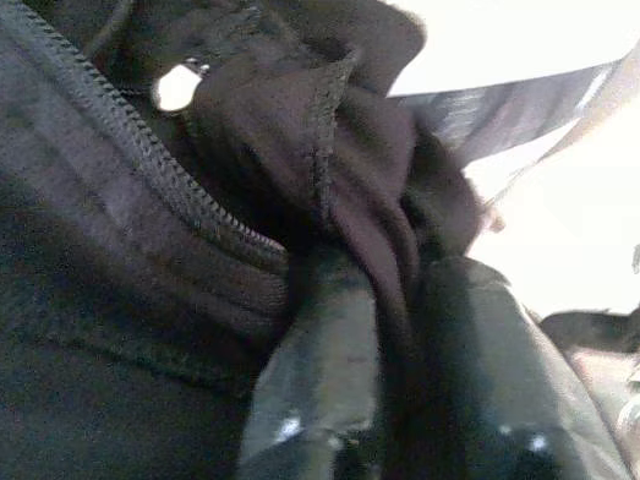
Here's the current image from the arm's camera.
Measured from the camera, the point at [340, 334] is 6 cm away.
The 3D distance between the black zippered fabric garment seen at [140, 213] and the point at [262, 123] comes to 2 cm.
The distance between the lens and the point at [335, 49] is 10 cm.
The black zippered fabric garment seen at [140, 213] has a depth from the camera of 7 cm.
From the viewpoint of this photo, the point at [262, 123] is 8 cm away.
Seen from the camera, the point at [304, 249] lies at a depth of 8 cm.
